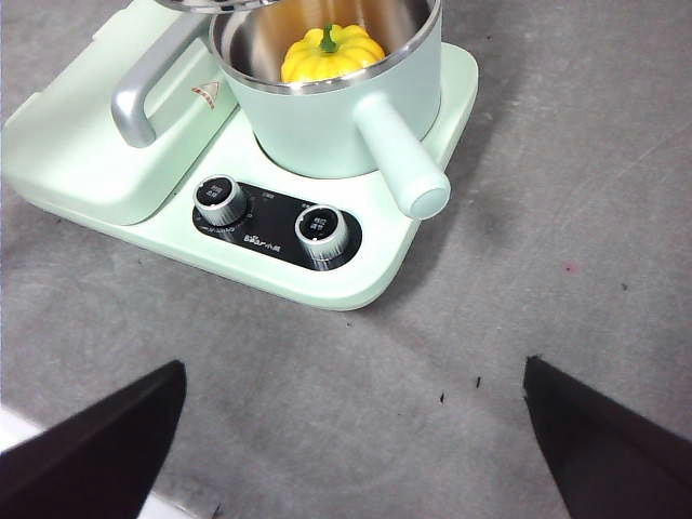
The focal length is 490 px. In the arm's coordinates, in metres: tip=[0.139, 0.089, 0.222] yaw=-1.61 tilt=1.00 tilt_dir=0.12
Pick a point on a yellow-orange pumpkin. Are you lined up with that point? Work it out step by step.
Yellow-orange pumpkin: pixel (324, 52)
Spot straight below the gripper: (435, 505)
Gap right in the picture ≈ -0.046 m
Gap up in the picture ≈ 0.285 m
Picture right, in the arm's axes = (cos(yaw), sin(yaw)) = (cos(-1.61), sin(-1.61)) = (-0.039, -0.999)
Picture up, in the arm's axes = (-sin(yaw), cos(yaw)) = (0.999, -0.039)
Move = gap right * picture right + gap up * picture up = -0.046 * (-0.039, -0.999) + 0.285 * (0.999, -0.039) = (0.287, 0.035) m
Goal = tip + move = (0.139, 0.089) + (0.287, 0.035) = (0.426, 0.124) m
Distance to move = sqrt(0.287^2 + 0.035^2) = 0.289 m
Lined up (within 0.02 m)? 0.289 >= 0.02, so no
